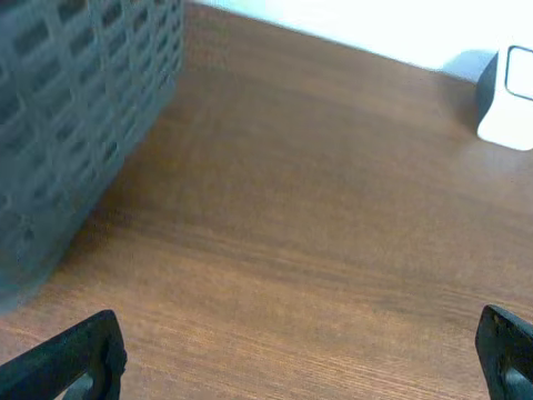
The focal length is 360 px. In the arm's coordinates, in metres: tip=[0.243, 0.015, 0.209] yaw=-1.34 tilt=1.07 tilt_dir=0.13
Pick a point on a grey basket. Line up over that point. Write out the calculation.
Grey basket: pixel (62, 66)
Where the gripper would land: below the picture
Gap right in the picture ≈ -0.136 m
Gap up in the picture ≈ 0.161 m
Picture right, in the arm's axes = (cos(yaw), sin(yaw)) = (cos(-1.34), sin(-1.34)) = (0.229, -0.973)
Picture up, in the arm's axes = (-sin(yaw), cos(yaw)) = (0.973, 0.229)
Move = gap right · picture right + gap up · picture up = -0.136 · (0.229, -0.973) + 0.161 · (0.973, 0.229) = (0.126, 0.169) m
Target = tip + move = (0.243, 0.015) + (0.126, 0.169) = (0.369, 0.184) m
Distance to move = √(0.126² + 0.169²) = 0.211 m
Lined up before the move (within 0.02 m)? 0.211 ≥ 0.02, so no
